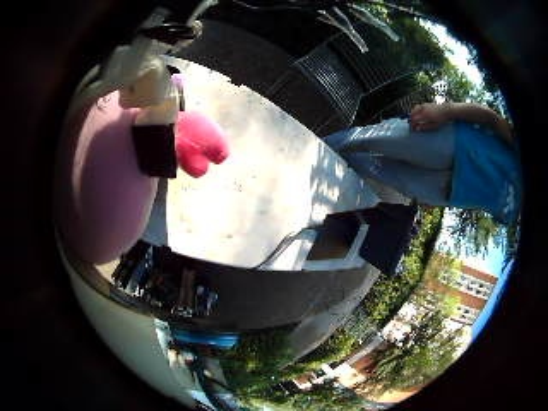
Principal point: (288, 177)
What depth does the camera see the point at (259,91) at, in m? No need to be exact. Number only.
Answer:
0.80
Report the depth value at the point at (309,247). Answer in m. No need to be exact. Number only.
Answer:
0.57
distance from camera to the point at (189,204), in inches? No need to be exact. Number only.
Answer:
13
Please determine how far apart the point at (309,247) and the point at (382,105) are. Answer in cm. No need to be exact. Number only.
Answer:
155
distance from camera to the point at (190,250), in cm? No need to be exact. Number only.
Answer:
34
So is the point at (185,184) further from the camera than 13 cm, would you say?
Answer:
Yes.
